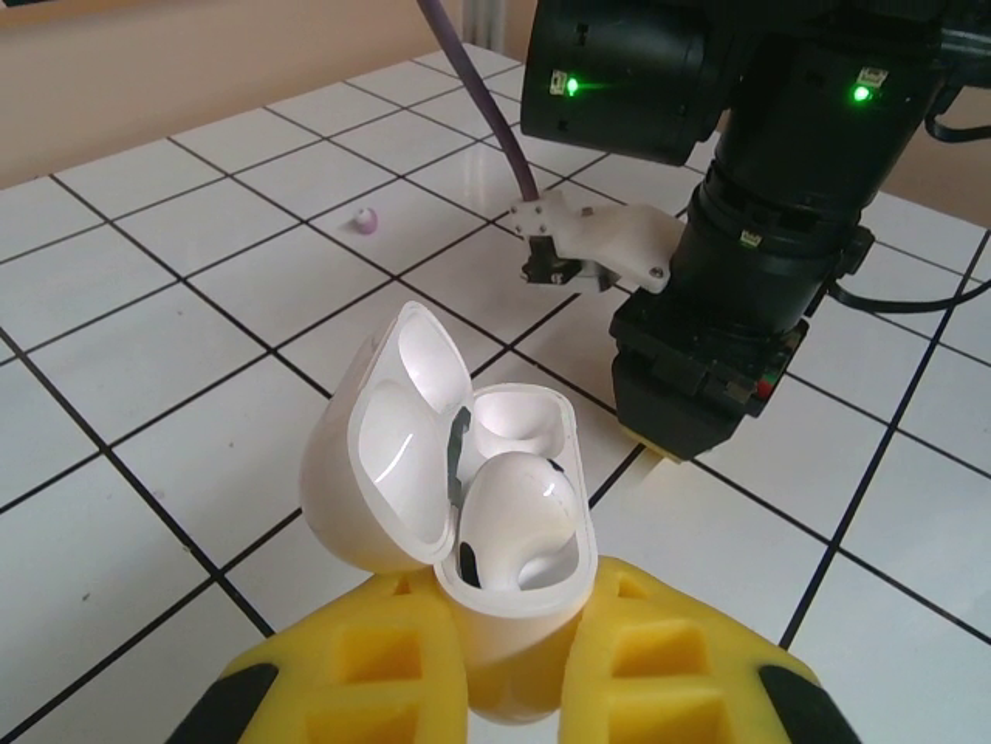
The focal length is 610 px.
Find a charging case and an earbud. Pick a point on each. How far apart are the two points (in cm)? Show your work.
Charging case: at (404, 434), depth ≈ 8.3 cm
Earbud: at (521, 512), depth ≈ 7.5 cm
Gap across the image ≈ 1.8 cm
Depth gap = 8.3 − 7.5 = 0.8 cm
Total distance = √(gap across the image² + depth gap²) = √(1.8² + 0.8²) = 2.0 cm
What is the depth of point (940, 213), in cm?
52.3
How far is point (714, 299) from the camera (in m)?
0.24
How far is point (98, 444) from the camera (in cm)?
30.9
